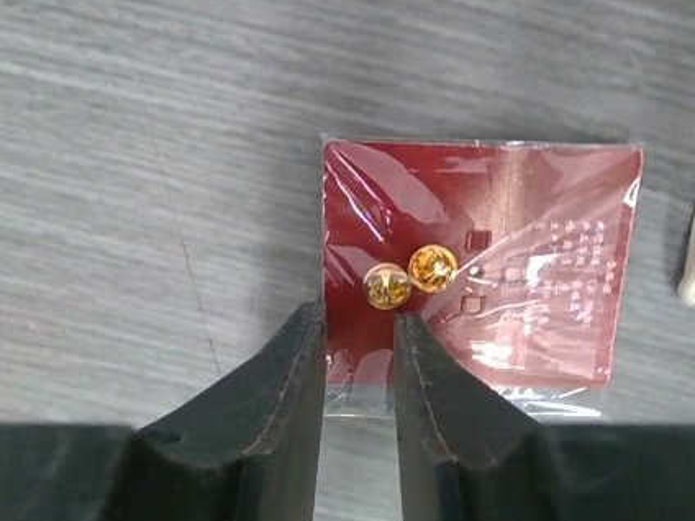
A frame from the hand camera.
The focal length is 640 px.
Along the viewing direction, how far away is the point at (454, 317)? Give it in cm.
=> 14.7
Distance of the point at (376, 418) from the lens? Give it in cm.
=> 15.8
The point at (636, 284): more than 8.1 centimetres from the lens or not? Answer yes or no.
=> yes
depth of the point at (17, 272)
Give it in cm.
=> 15.3
